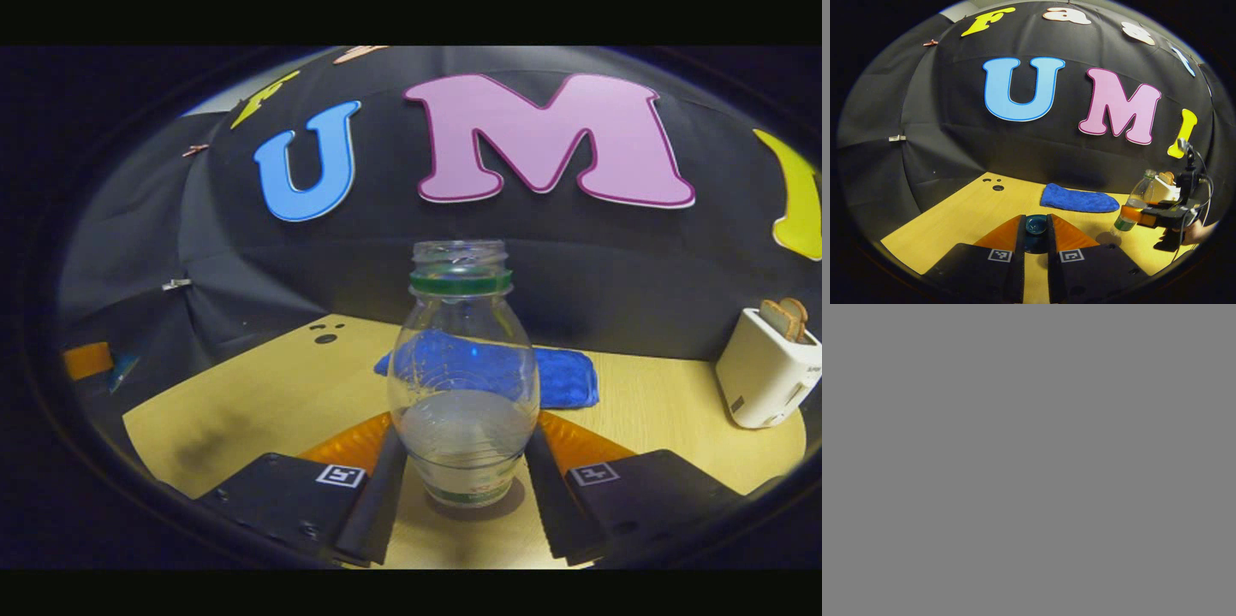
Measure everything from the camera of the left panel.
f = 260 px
For this image, determine the depth of the surface at column 675, row 264. I need it in mm. Format: JSON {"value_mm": 201}
Can you see whether the surface at column 501, row 360 or the surface at column 591, row 208 is farther from the camera? Format: JSON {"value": "surface at column 591, row 208"}
Let me know the depth of the surface at column 253, row 267. I need it in mm. Format: JSON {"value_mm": 582}
Out of the surface at column 288, row 263 and the surface at column 401, row 457, which one is the farther away? Format: JSON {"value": "surface at column 288, row 263"}
What is the Euclidean distance between the surface at column 253, row 267 and the surface at column 591, row 208? I need it in mm. Format: JSON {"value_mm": 740}
